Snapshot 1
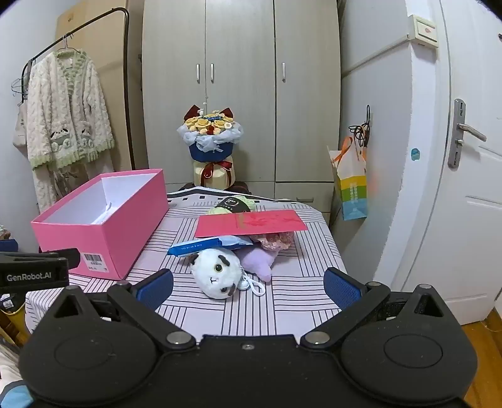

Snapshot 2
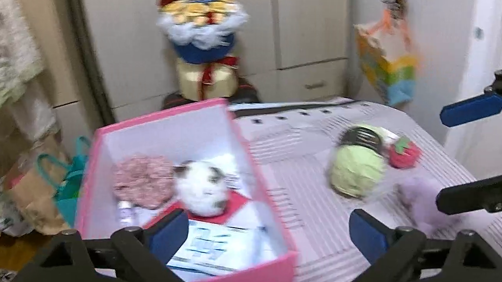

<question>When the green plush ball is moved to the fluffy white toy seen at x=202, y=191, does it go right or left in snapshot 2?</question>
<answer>Left.</answer>
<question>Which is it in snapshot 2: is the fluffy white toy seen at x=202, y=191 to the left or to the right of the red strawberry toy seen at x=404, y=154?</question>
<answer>Left.</answer>
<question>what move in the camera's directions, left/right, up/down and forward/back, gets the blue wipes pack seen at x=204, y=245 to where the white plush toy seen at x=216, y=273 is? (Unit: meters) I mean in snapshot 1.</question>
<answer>Right by 0.022 metres, down by 0.034 metres, back by 0.030 metres.</answer>
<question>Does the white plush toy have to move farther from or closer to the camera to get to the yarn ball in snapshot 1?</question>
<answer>Farther.</answer>
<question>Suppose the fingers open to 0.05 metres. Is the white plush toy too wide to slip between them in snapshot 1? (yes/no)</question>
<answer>Yes.</answer>
